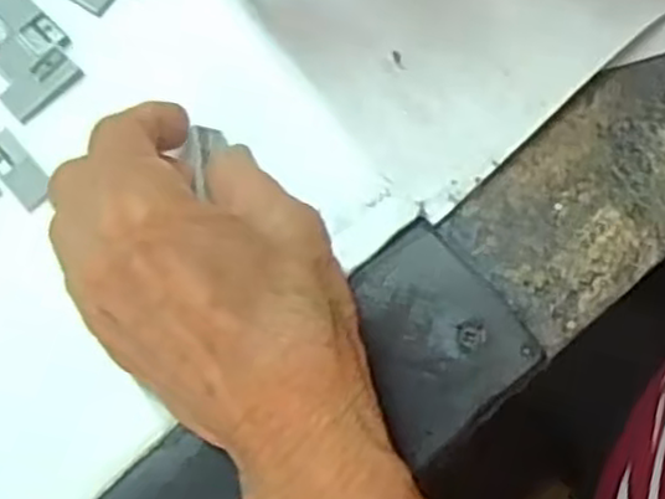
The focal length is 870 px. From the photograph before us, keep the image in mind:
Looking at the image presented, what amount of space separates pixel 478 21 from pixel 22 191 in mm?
164

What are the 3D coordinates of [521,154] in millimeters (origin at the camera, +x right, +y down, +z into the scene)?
(63, -32, 289)

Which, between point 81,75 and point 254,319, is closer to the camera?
point 254,319

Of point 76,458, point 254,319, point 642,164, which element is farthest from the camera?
point 642,164

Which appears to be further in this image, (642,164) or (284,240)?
(642,164)

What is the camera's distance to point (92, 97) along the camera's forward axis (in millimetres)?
306

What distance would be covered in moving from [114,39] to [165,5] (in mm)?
22

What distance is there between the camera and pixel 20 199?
0.295m

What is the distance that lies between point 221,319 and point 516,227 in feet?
0.367

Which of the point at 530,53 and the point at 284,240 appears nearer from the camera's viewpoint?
the point at 284,240

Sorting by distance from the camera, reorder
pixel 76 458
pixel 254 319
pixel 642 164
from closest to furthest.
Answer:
pixel 254 319 < pixel 76 458 < pixel 642 164

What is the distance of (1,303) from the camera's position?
11.26 inches

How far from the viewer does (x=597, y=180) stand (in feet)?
0.937

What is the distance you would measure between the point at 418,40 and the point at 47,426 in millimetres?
173

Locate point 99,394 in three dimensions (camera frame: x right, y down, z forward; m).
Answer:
(-0.071, 0.044, 0.269)

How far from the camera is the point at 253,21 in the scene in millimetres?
308

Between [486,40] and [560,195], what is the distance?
0.191 ft

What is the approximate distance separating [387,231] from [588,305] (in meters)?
0.069

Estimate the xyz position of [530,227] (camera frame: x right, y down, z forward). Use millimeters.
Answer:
(65, -7, 282)

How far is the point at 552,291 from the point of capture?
0.276 m

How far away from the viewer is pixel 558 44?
0.290 m

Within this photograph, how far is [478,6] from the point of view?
29.6cm

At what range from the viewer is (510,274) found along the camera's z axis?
0.278 metres
